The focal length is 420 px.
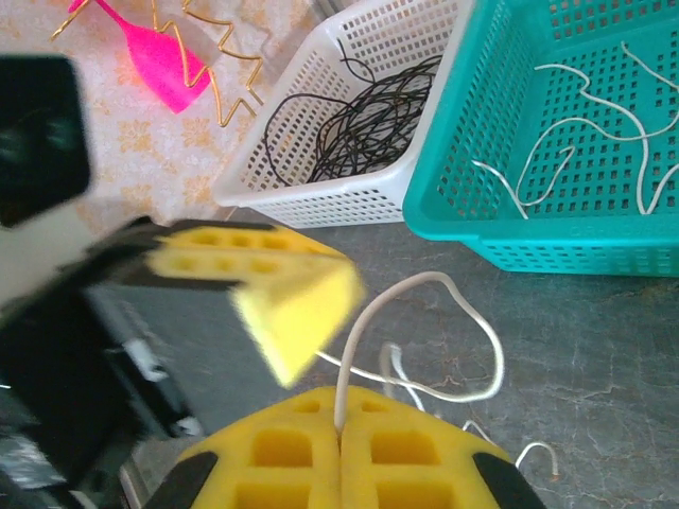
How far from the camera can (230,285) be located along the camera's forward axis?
0.11 meters

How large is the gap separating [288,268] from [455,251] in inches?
11.03

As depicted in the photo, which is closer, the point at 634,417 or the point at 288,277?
the point at 288,277

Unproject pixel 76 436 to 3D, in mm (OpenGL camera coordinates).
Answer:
(-75, -52, -115)

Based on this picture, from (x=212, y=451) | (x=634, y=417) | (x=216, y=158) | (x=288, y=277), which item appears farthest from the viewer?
(x=216, y=158)

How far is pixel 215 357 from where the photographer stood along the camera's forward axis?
0.389ft

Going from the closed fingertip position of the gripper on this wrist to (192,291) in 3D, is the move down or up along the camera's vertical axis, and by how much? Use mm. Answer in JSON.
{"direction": "up", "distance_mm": 25}

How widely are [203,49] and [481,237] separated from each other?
0.59 meters

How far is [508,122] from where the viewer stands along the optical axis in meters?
0.39

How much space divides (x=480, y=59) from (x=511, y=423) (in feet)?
0.98

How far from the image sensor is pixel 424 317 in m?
0.36

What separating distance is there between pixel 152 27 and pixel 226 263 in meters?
0.59

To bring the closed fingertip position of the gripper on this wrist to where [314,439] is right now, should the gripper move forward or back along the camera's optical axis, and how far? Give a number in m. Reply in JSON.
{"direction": "back", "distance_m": 0.025}

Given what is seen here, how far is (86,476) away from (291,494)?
0.317ft

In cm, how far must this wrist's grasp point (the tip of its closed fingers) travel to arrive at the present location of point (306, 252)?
5.4

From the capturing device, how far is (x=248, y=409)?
0.12 meters

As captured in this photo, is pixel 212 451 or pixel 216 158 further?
pixel 216 158

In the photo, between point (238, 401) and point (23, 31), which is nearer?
point (238, 401)

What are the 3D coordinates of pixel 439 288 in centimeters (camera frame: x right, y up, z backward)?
(8.4, -3.3, -36.4)

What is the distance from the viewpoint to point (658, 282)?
27.3 centimetres

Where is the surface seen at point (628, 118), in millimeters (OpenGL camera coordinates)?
(243, 114, -351)

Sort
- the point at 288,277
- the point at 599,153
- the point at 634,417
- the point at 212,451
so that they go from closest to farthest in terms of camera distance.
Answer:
the point at 212,451 < the point at 288,277 < the point at 634,417 < the point at 599,153

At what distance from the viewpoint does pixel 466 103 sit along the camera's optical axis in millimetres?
343

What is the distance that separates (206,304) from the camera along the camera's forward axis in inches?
4.39

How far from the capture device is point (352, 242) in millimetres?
459

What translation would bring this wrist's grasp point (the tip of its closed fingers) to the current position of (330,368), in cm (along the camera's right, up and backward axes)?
(-1.3, -7.2, -28.5)

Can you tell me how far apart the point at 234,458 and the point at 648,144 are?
38.9 cm
